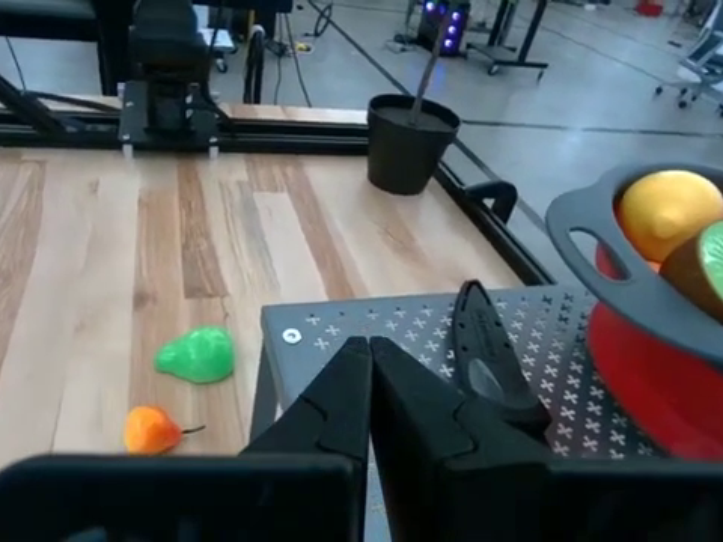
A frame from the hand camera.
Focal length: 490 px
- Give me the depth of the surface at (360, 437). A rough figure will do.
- The surface at (360, 437) appears at a camera distance of 6 centimeters.
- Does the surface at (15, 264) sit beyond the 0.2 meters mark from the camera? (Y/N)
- Y
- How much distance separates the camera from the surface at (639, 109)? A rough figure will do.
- The depth of the surface at (639, 109) is 454 centimeters.
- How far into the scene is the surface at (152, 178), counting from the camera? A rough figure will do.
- The distance between the lens and the surface at (152, 178) is 57 centimeters.
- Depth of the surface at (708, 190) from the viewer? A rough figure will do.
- The distance from the camera to the surface at (708, 190) is 23 centimeters.
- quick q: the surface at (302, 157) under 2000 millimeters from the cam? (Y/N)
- Y
